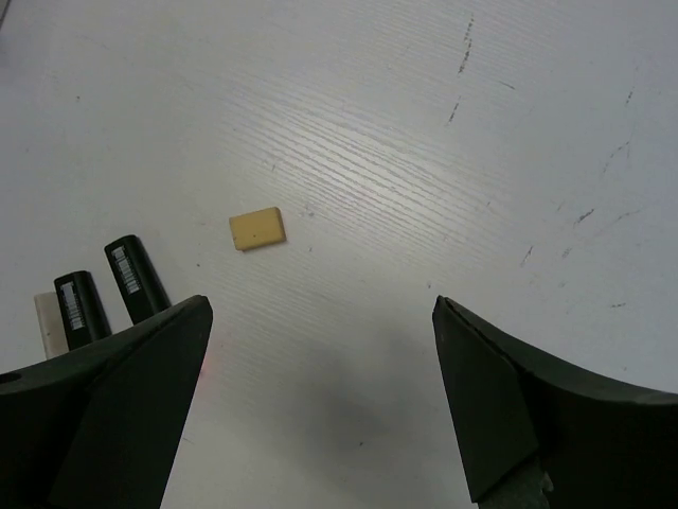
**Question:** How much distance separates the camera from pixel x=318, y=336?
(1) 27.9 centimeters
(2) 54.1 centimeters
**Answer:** (1) 27.9 centimeters

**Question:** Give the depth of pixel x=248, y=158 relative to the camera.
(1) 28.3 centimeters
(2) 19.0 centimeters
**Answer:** (1) 28.3 centimeters

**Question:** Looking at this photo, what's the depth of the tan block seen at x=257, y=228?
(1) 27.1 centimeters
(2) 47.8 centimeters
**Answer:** (1) 27.1 centimeters

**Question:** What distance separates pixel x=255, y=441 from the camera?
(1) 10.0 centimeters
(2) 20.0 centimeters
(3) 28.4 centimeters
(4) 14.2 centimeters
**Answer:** (3) 28.4 centimeters

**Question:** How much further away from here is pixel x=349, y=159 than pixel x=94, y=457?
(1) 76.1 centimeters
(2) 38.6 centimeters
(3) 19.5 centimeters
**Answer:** (3) 19.5 centimeters

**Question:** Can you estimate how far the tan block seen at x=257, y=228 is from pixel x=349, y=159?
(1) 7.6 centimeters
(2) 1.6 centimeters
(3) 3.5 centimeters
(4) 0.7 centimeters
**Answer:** (1) 7.6 centimeters

